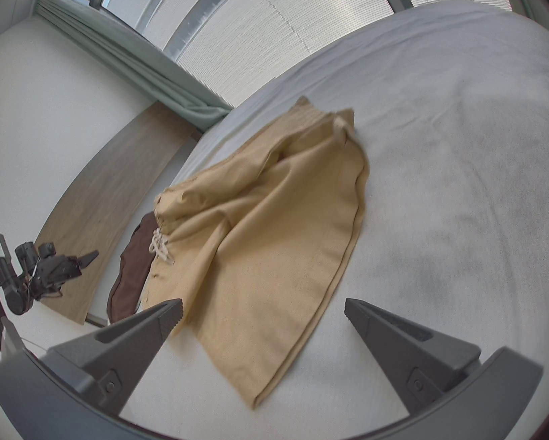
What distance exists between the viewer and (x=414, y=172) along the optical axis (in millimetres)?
105

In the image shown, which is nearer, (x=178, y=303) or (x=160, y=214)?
(x=178, y=303)

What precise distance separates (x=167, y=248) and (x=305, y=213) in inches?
12.01

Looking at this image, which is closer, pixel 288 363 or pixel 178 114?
pixel 288 363

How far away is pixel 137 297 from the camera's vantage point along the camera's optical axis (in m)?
0.333

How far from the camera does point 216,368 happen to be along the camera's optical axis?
4.96 inches

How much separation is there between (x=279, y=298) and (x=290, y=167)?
10.7 cm

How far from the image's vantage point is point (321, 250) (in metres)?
0.125

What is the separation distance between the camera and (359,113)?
0.180 meters

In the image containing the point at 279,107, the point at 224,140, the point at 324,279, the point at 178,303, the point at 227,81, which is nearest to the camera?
the point at 178,303

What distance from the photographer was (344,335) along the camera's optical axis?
0.089 metres

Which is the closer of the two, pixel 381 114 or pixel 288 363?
pixel 288 363

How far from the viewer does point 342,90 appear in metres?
0.239

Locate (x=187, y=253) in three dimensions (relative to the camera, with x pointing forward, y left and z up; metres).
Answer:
(0.275, 0.149, -0.059)

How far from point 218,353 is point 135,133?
129.0 centimetres

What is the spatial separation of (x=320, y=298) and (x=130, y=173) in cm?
114.9

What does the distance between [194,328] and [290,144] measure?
0.740 feet

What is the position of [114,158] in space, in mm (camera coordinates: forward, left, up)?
(725, 919, 349)

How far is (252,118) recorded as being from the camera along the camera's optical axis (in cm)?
48.7

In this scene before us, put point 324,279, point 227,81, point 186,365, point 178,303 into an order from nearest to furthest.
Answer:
point 178,303, point 324,279, point 186,365, point 227,81

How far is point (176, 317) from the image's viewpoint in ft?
0.265

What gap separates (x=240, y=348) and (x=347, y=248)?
117mm

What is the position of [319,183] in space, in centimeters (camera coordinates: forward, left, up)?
(14.1, -3.7, 3.0)
